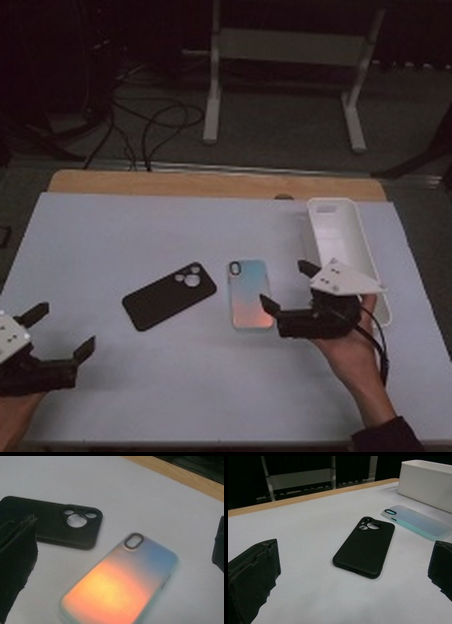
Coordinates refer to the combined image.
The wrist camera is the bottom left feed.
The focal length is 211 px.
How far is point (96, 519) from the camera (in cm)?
30.7
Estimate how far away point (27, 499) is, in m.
0.34
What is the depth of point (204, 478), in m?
0.47
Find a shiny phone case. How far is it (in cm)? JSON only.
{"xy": [121, 590], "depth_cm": 23.5}
